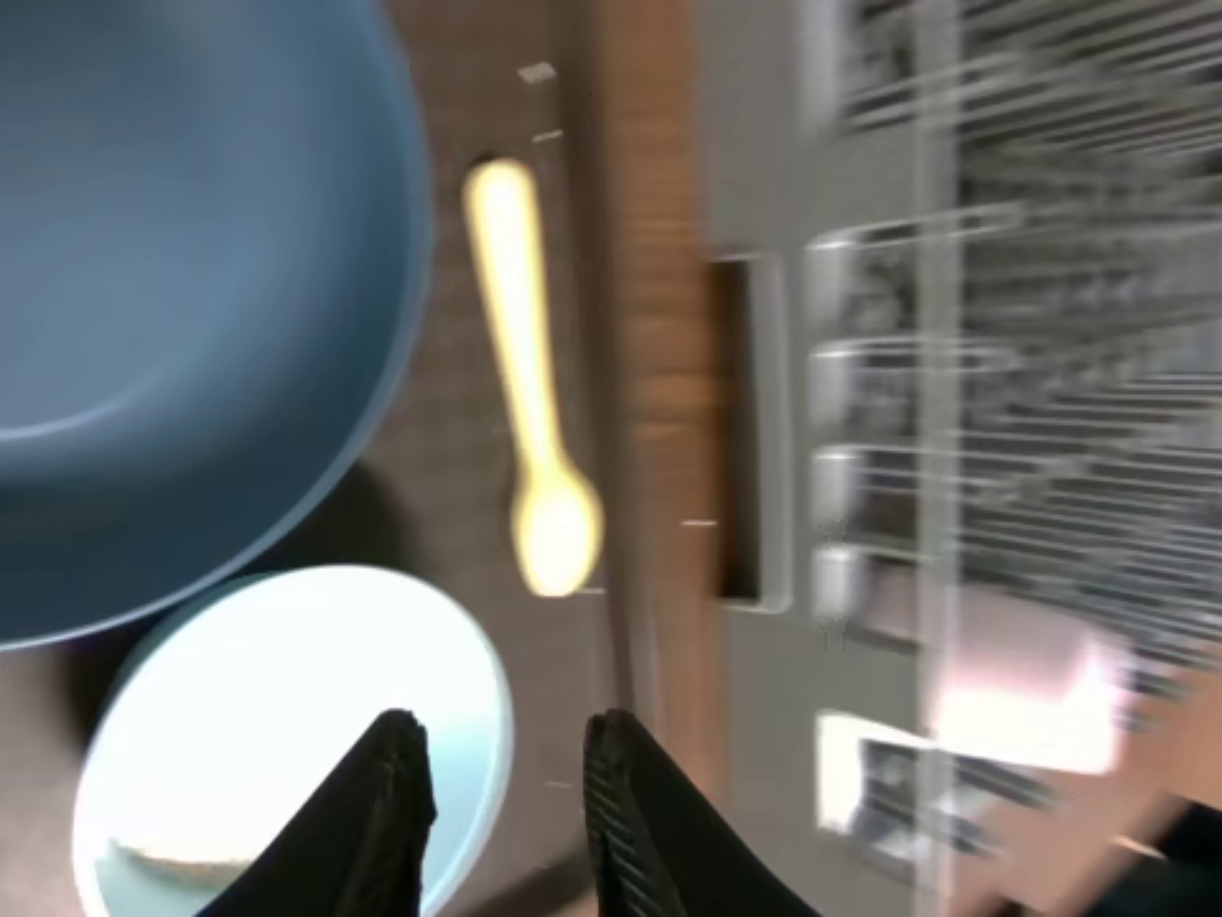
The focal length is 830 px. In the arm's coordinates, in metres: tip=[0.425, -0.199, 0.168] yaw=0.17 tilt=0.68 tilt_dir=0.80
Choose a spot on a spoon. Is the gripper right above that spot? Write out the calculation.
Spoon: at (556, 520)
Spot straight below the gripper: (207, 559)
Gap right in the picture ≈ 0.138 m
Gap up in the picture ≈ -0.006 m, ignoring height (the point only appears above the landing spot because of the viewpoint)
Picture right, in the arm's axes = (cos(yaw), sin(yaw)) = (cos(0.17), sin(0.17)) = (0.986, 0.169)
Picture up, in the arm's axes = (-sin(yaw), cos(yaw)) = (-0.169, 0.986)
Move = gap right × picture right + gap up × picture up = 0.138 × (0.986, 0.169) + (-0.006) × (-0.169, 0.986) = (0.137, 0.017) m
Target = tip + move = (0.425, -0.199) + (0.137, 0.017) = (0.562, -0.182) m
Length of the move = √(0.137² + 0.017²) = 0.138 m
Lined up (within 0.02 m)? 0.138 ≥ 0.02, so no
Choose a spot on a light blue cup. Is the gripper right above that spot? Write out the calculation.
Light blue cup: at (314, 648)
Spot straight below the gripper: (207, 559)
Gap right in the picture ≈ 0.042 m
Gap up in the picture ≈ -0.040 m
Picture right, in the arm's axes = (cos(yaw), sin(yaw)) = (cos(0.17), sin(0.17)) = (0.986, 0.169)
Picture up, in the arm's axes = (-sin(yaw), cos(yaw)) = (-0.169, 0.986)
Move = gap right × picture right + gap up × picture up = 0.042 × (0.986, 0.169) + (-0.040) × (-0.169, 0.986) = (0.048, -0.032) m
Target = tip + move = (0.425, -0.199) + (0.048, -0.032) = (0.473, -0.231) m
Length of the move = √(0.048² + (-0.032)²) = 0.058 m
Lined up (within 0.02 m)? 0.058 ≥ 0.02, so no
